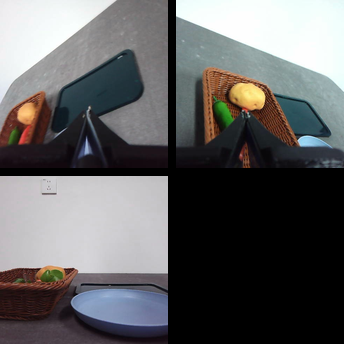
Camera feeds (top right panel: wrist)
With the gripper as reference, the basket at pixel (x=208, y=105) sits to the left.
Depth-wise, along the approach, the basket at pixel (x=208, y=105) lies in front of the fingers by 0.135 m.
